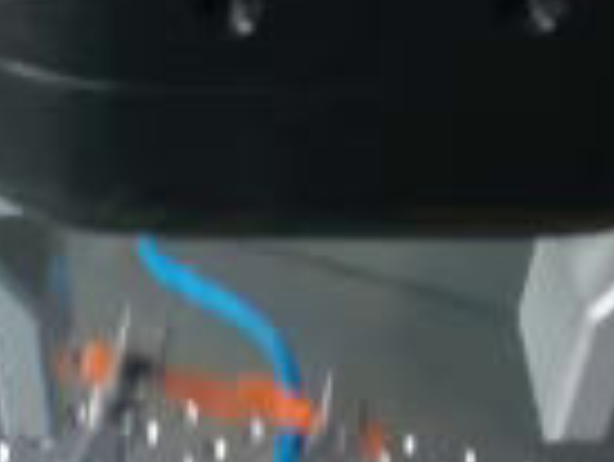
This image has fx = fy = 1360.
### What's the depth of point (513, 325) in this frame?
A. 46.8 cm B. 66.6 cm C. 32.9 cm
A

### What's the depth of point (347, 361) in this frame?
A. 42.6 cm B. 9.0 cm C. 19.6 cm
A

### What's the depth of point (517, 459) in this frame?
A. 42.2 cm B. 25.8 cm
A

### What's the depth of point (360, 370) in this frame?
A. 65.1 cm B. 42.5 cm
B

### What's the depth of point (91, 329) in this frame?
A. 39.4 cm B. 58.6 cm
A

### What's the depth of point (513, 257) in this frame?
A. 49.6 cm B. 32.9 cm
A

### What's the z-distance of point (136, 271) from the camera?
A. 41.7 cm B. 24.4 cm C. 14.3 cm D. 71.4 cm
A

